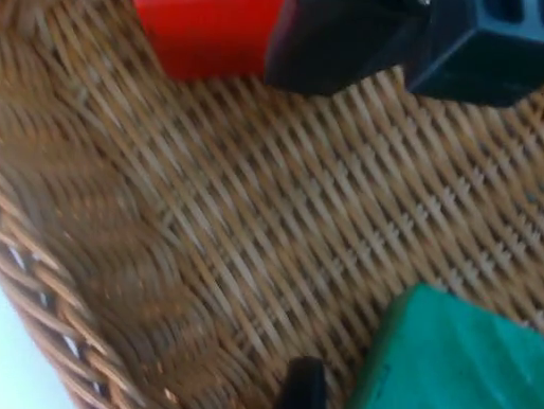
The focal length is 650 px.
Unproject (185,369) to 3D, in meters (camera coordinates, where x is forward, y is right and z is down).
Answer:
(0.180, -0.024, 0.046)

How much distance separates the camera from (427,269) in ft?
0.68

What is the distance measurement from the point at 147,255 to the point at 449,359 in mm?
96

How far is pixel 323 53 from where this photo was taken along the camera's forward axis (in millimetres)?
153

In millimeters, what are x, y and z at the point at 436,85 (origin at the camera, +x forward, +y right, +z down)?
(115, 29, -21)

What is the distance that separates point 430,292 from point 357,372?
0.181 feet

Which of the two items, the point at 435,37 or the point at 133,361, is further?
the point at 133,361

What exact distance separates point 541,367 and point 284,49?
0.10 m

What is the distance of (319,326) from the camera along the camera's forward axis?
20.6 cm

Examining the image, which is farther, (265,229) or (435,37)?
(265,229)

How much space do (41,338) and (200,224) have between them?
0.07 metres

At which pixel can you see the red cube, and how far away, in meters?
[204,10], 0.179 meters

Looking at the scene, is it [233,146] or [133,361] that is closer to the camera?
[133,361]

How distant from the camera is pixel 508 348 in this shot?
0.15m

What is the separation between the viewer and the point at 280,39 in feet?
0.50

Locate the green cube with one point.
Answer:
(469, 387)

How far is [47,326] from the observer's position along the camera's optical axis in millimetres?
159

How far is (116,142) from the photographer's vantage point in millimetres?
222

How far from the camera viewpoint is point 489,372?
0.15m
